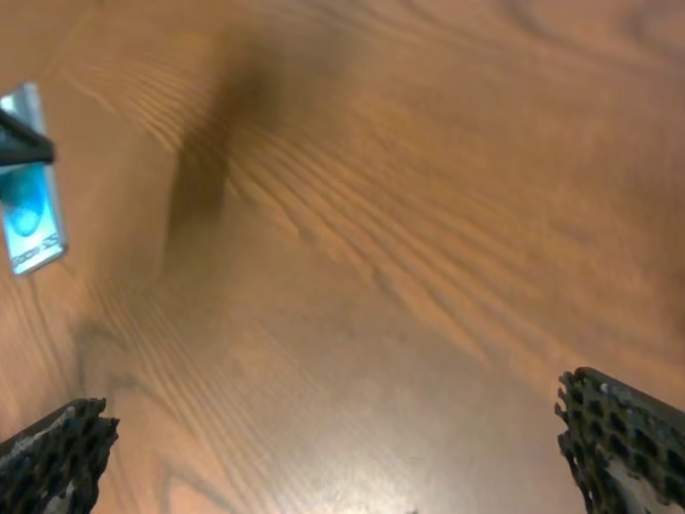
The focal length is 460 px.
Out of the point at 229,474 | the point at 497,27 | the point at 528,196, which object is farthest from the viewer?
the point at 497,27

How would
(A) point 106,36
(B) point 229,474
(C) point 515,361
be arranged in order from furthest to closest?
(A) point 106,36, (B) point 229,474, (C) point 515,361

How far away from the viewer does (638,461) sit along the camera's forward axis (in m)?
0.077

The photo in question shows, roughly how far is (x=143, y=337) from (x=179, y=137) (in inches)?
8.97

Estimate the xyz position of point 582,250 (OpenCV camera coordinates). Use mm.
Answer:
(140, -4, 278)

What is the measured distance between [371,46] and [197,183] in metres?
0.215

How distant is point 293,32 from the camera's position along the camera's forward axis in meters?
0.481

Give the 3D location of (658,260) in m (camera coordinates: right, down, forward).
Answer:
(0.171, 0.002, 0.259)

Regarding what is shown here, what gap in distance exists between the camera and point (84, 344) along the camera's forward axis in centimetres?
46.6

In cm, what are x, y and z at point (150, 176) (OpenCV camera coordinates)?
(-21.8, -9.2, 51.3)

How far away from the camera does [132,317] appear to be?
445 mm

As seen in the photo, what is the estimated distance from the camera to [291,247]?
381 mm

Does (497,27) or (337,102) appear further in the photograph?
(337,102)

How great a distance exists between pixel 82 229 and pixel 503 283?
0.488m

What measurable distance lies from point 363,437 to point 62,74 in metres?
0.767

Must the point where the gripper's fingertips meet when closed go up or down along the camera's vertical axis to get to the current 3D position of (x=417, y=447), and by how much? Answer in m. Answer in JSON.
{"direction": "down", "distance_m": 0.081}

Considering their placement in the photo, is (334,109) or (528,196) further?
(334,109)

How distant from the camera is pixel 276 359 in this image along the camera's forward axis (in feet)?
1.150

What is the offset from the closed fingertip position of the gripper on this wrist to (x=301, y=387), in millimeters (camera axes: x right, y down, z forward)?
(-24, 59, 237)

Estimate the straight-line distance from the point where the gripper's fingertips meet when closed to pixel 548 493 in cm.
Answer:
20.7

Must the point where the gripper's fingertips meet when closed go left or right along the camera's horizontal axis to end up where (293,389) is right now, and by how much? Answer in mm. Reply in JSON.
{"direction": "left", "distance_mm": 30}

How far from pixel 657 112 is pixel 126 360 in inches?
18.03

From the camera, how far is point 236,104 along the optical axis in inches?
19.03

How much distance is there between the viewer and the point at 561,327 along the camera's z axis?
269 mm

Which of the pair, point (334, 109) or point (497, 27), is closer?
point (497, 27)

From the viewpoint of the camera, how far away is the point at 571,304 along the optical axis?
0.271 m
